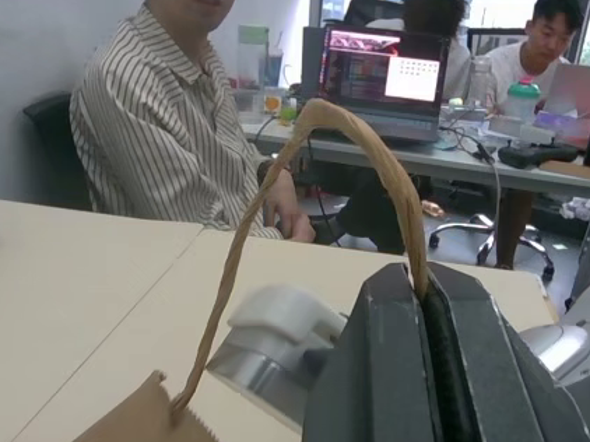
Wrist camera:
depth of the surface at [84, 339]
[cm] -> 52.5
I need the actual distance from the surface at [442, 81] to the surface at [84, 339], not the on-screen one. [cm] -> 111.4
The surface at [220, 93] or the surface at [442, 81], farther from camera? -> surface at [442, 81]
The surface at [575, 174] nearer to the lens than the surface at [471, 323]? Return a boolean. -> False
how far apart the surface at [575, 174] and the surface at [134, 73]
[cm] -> 91.6
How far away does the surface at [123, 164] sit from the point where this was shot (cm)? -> 111.9
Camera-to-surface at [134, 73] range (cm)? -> 105.3
